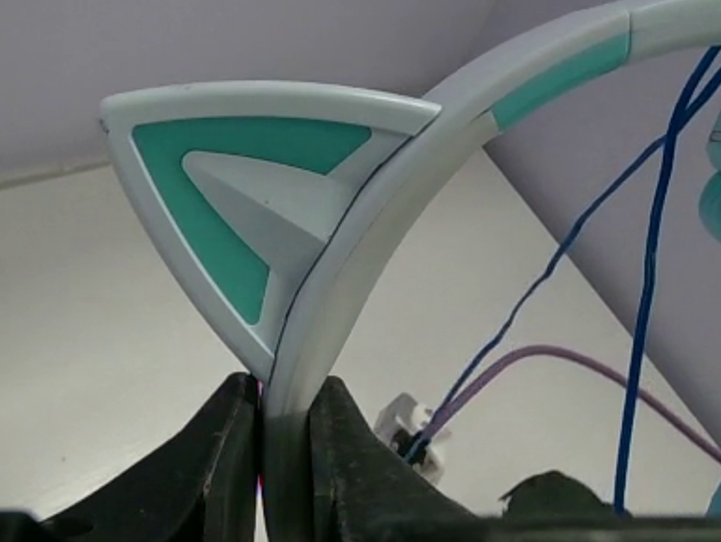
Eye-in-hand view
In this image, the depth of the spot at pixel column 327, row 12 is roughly 31.3in.
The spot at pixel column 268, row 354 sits 4.7in from the camera.
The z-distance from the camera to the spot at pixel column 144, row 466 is 3.7in.
